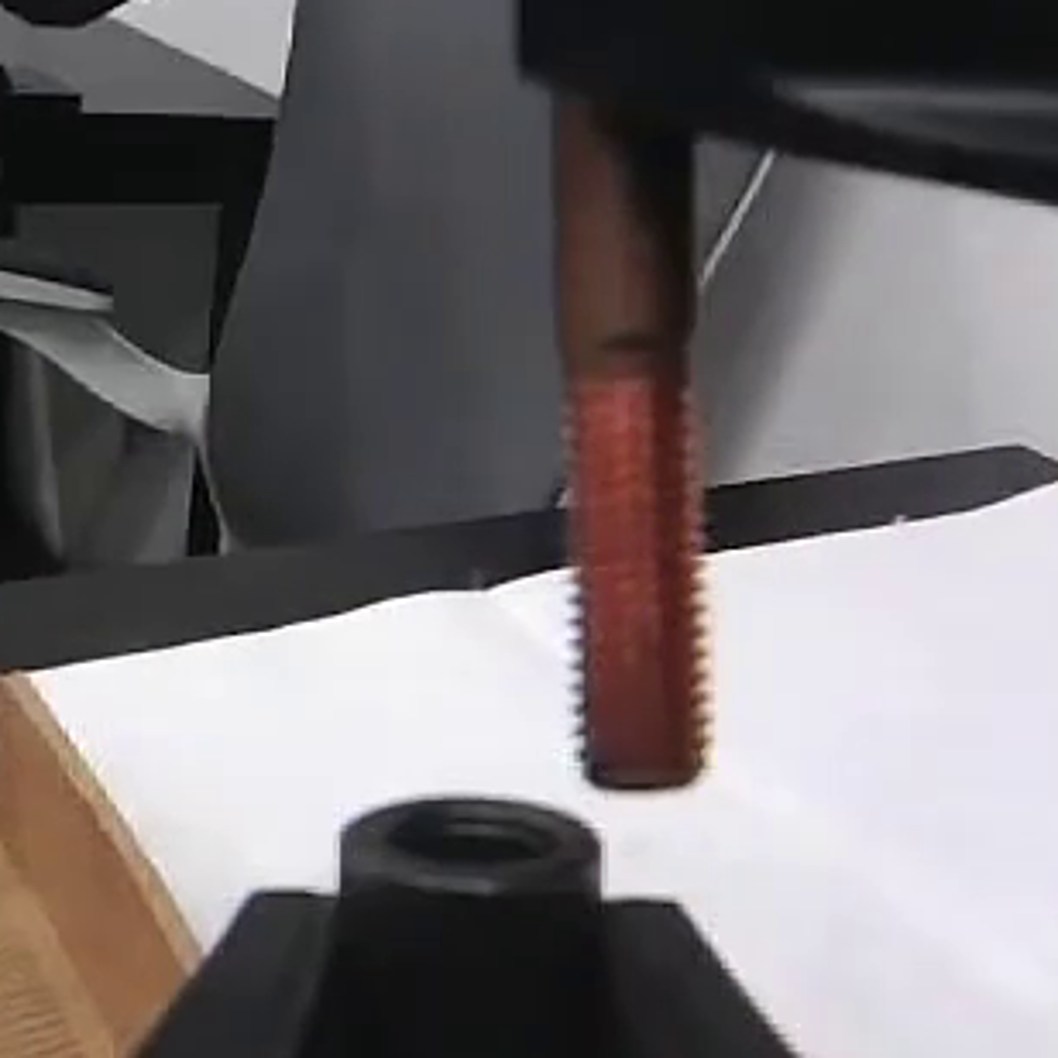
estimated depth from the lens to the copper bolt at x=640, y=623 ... 10 cm
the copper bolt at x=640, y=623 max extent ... 4 cm
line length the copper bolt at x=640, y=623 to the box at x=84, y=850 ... 32 cm
